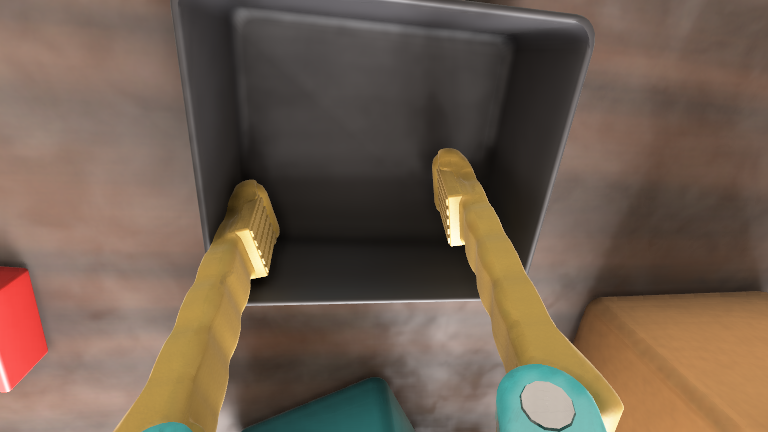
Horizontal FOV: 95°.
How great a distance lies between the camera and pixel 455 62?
0.574 ft

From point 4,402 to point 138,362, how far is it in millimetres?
87

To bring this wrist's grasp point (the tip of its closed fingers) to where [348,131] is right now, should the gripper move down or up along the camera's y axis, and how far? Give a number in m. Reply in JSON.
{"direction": "up", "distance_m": 0.033}

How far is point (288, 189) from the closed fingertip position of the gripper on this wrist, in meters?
0.04

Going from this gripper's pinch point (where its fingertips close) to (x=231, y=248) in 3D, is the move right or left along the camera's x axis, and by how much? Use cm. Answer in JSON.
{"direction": "left", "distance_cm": 4.2}

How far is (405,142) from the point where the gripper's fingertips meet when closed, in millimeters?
41

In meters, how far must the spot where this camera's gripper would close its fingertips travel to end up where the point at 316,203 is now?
0.03

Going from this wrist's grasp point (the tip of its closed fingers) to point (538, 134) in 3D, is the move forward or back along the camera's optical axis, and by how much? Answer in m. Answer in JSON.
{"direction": "back", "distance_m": 0.022}

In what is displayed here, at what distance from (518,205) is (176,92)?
0.17 m

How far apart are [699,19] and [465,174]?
0.16 meters

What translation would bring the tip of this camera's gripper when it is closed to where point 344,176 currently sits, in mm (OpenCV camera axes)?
(-6, -11, 15)

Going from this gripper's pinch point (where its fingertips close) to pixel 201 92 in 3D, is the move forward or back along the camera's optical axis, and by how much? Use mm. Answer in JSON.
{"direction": "back", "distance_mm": 54}

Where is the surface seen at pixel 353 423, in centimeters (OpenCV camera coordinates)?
(-2.0, 13.5, 22.9)

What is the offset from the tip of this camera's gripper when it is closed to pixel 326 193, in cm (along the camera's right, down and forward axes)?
(-1.6, -0.2, 1.8)

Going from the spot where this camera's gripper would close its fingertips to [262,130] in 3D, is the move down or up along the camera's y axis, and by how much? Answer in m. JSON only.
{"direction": "up", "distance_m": 0.032}

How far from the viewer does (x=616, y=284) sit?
25.6cm

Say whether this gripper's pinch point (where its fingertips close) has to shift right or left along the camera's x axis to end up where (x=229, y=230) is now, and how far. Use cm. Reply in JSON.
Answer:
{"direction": "left", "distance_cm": 4.6}

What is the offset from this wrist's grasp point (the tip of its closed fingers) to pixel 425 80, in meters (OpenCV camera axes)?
(0.036, -0.058, 0.001)

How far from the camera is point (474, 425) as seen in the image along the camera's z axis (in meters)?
0.30

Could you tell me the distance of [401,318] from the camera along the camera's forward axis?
0.24m
